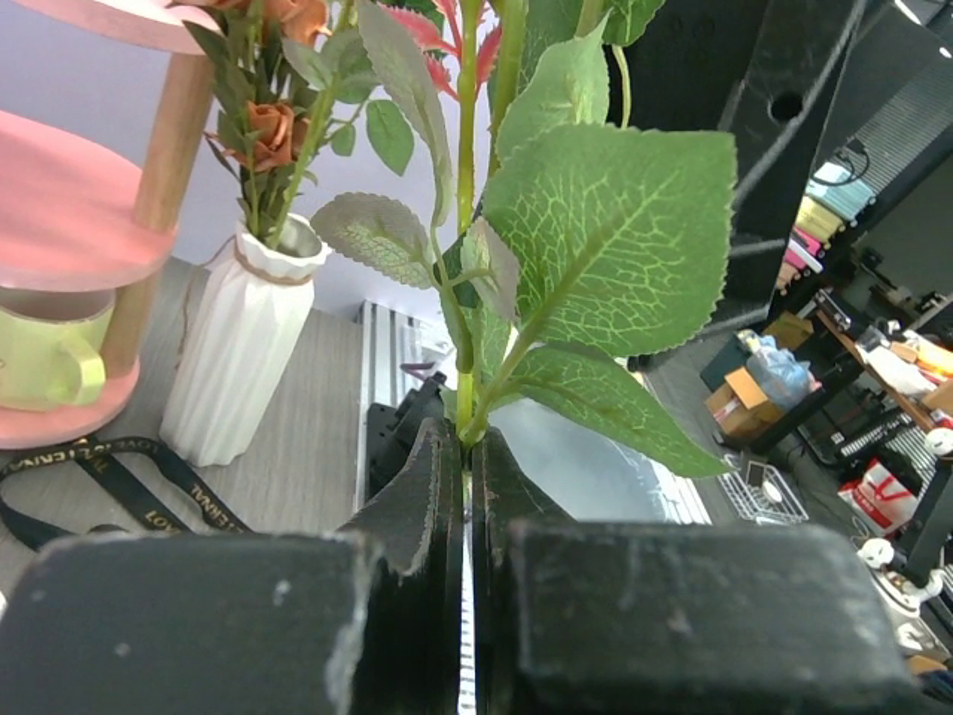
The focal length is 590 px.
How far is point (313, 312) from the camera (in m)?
0.786
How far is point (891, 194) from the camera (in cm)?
417.5
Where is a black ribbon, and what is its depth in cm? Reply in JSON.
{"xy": [94, 455], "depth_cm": 48.5}
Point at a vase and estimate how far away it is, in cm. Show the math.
Pixel: (246, 328)
Opposite edges: (196, 318), (287, 359)
Size in pixels = sqrt((287 - 196)^2 + (359 - 318)^2) = 100 px
Real size: about 7.5 cm
Distance = focal length * real size / size in pixels = 590 * 7.5 / 100 = 44.2 cm
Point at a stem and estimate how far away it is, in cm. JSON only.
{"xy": [511, 81], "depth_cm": 11.6}
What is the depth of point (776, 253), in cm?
18.3
